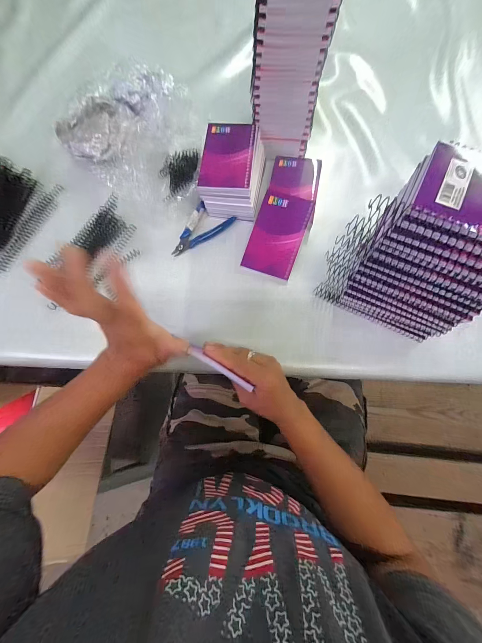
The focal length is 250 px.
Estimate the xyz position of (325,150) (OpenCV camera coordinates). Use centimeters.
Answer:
(17.6, -35.4, 51.4)

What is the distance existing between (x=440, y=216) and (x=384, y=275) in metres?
0.089

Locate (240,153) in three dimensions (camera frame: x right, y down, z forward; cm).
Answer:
(-0.1, -26.3, 38.6)

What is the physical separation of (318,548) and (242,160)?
0.499 meters

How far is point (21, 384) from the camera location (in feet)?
2.454

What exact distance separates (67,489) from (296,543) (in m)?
0.424

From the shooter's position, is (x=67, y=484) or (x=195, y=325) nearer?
(x=195, y=325)

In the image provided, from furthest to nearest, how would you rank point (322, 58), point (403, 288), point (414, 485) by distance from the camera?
1. point (414, 485)
2. point (322, 58)
3. point (403, 288)

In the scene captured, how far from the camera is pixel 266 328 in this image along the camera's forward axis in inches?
14.95

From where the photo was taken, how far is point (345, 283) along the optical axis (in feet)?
1.048

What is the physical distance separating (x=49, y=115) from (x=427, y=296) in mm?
841

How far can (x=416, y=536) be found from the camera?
80.1 cm

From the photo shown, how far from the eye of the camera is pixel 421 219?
199 mm

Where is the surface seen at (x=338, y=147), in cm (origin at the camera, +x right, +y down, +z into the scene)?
(19.4, -34.6, 49.1)

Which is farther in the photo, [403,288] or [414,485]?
[414,485]

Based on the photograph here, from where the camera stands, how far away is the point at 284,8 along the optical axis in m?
0.286

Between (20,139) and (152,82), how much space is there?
1.056ft

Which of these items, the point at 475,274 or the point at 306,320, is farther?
the point at 306,320

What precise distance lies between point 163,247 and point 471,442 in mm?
1181

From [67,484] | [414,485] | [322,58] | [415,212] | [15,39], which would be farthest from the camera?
[414,485]

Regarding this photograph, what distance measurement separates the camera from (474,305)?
0.251m

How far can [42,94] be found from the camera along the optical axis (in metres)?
0.576

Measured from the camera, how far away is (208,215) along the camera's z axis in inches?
16.57
